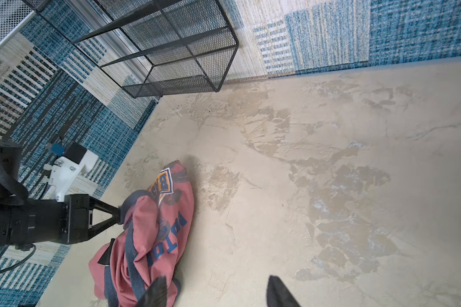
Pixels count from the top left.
Question: Measure how far the cloth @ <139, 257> is from the gripper's fingertips. Answer in inches. A rough figure will do. Digits only.
Answer: 10

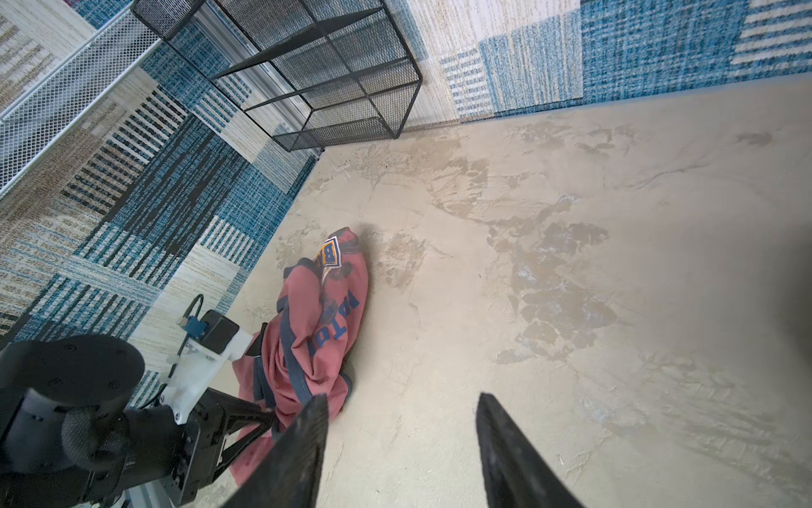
Question: Measure how far the red cloth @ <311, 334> is from the gripper's fingertips. Answer in inches. A rough figure will do. Digits only.
Answer: 11

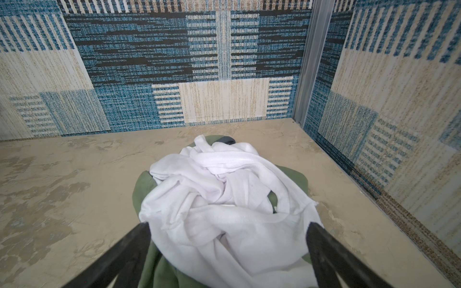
Question: Measure how far the white garment @ <220, 236> is from the gripper's fingertips. Answer in inches. A rough figure will do. Digits only.
Answer: 2

